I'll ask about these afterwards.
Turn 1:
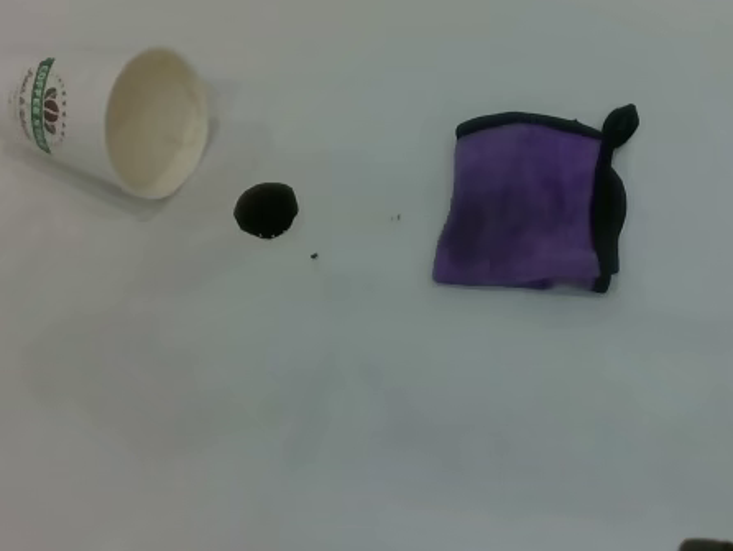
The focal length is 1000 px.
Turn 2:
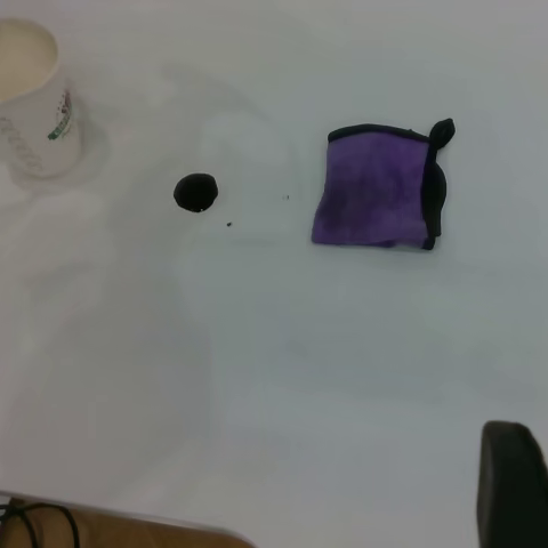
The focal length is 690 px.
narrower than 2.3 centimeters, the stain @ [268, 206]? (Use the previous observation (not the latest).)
Nope

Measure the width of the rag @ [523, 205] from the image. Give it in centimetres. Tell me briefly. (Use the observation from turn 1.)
Somewhere near 10.5 centimeters.

